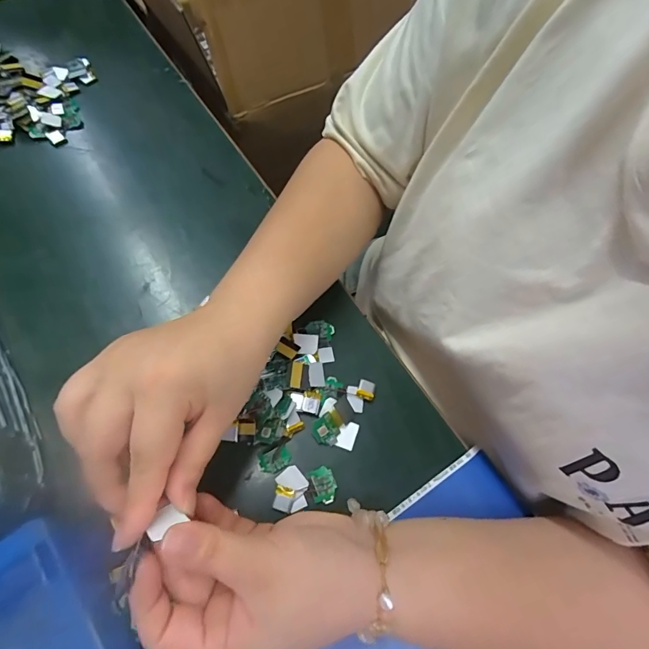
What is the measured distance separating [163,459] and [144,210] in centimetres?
30.0

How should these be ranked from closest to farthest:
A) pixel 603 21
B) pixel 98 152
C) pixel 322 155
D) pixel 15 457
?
pixel 603 21 < pixel 15 457 < pixel 322 155 < pixel 98 152

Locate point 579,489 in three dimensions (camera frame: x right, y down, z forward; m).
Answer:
(0.141, 0.092, 0.225)

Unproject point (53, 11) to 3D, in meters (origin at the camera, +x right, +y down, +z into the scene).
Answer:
(-0.371, -0.429, 0.558)

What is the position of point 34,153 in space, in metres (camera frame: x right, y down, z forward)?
(-0.313, -0.185, 0.439)

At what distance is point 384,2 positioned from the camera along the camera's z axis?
1.788 feet

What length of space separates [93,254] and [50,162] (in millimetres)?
139

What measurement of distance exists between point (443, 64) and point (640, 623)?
0.329m

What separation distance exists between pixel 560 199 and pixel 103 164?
437 millimetres

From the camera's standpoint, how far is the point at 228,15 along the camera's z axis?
0.464 metres

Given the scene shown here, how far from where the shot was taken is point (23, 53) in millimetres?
509

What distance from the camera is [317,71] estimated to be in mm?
558

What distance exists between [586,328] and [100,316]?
36.1 centimetres

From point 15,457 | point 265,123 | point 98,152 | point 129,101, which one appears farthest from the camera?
point 265,123

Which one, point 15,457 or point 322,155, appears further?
point 322,155

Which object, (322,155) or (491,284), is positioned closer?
(491,284)

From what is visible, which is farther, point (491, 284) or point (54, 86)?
point (54, 86)

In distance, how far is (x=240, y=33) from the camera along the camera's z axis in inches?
18.88

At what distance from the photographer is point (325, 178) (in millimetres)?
335

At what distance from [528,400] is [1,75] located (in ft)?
2.144

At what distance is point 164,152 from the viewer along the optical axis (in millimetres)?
445

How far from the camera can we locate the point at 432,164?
0.939 feet

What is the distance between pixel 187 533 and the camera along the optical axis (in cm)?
19.4
